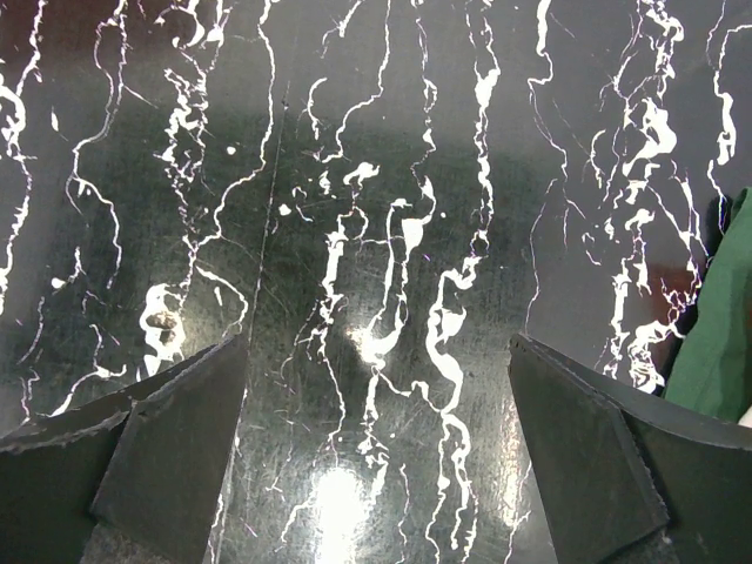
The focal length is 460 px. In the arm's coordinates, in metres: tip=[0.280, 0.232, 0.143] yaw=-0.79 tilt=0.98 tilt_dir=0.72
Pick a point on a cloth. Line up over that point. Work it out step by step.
Cloth: pixel (711, 373)
Spot straight below the gripper: (359, 341)
Gap right in the picture ≈ 0.231 m
Gap up in the picture ≈ -0.023 m
Picture right, in the arm's axes = (cos(yaw), sin(yaw)) = (cos(-0.79), sin(-0.79)) = (0.704, -0.710)
Picture up, in the arm's axes = (-sin(yaw), cos(yaw)) = (0.710, 0.704)
Move = gap right * picture right + gap up * picture up = 0.231 * (0.704, -0.710) + (-0.023) * (0.710, 0.704) = (0.146, -0.180) m
Goal = tip + move = (0.280, 0.232) + (0.146, -0.180) = (0.426, 0.052) m
Distance to move = sqrt(0.146^2 + (-0.180)^2) = 0.232 m
Already lined up (within 0.02 m)? 0.232 >= 0.02, so no
